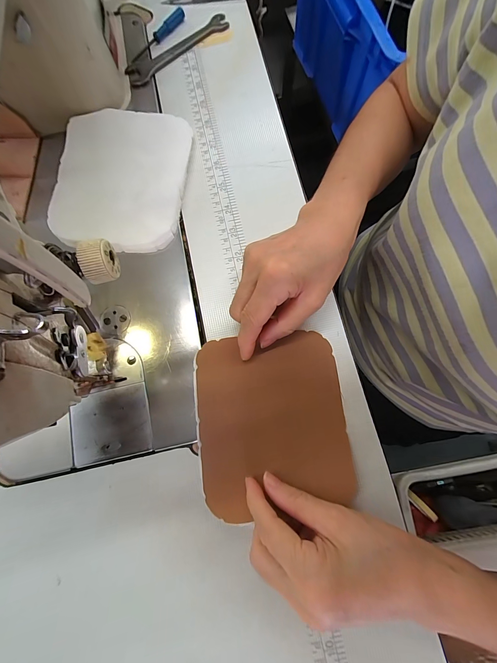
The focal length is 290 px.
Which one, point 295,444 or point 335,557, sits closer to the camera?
point 335,557

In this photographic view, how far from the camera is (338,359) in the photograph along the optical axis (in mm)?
251

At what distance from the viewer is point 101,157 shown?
0.935ft

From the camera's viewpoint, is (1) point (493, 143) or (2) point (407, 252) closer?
(1) point (493, 143)

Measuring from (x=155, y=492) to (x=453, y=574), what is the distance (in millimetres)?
200

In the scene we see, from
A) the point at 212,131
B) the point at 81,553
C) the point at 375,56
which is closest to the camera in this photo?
the point at 81,553

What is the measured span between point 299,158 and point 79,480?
121.3cm

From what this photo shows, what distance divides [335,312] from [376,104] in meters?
0.210

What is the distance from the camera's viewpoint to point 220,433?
236 mm

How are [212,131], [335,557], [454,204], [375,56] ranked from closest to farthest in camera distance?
1. [335,557]
2. [454,204]
3. [212,131]
4. [375,56]

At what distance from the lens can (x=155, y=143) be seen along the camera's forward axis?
290 millimetres

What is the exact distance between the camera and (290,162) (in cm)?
29.4

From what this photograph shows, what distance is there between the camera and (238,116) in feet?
1.009

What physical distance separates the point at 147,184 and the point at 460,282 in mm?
277

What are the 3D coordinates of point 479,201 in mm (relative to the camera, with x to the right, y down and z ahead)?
(143, -81, 183)

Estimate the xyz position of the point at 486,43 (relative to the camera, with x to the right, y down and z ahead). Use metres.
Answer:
(0.148, -0.178, 0.183)

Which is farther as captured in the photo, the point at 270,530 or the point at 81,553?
the point at 81,553

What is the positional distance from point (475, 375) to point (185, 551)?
245 millimetres

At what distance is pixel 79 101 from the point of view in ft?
0.918

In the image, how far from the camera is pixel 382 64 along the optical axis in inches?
16.20

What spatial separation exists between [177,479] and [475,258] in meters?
0.264

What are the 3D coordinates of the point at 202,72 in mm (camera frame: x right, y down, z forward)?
(-50, -282, 321)

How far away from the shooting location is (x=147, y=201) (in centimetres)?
27.8
